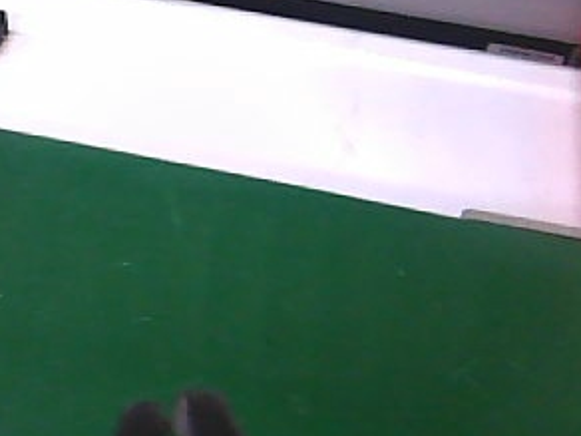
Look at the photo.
In this picture, how far from the camera is pixel <456, 98>?
(A) 50.1 cm
(B) 25.6 cm
(C) 13.1 cm
(A)
Farther one, pixel <36, 259> or pixel <126, 112>?
(A) pixel <126, 112>
(B) pixel <36, 259>
(A)
Check which of pixel <504, 271> and pixel <20, 431> is farther from the camera.
(A) pixel <504, 271>
(B) pixel <20, 431>
(A)
How far does the camera sit from pixel <444, 90>?
(A) 33.2 cm
(B) 50.3 cm
(B)
In the actual world, pixel <456, 98> is how far from pixel <126, 112>?
(A) 11.4 cm
(B) 16.4 cm
(C) 23.6 cm
(B)
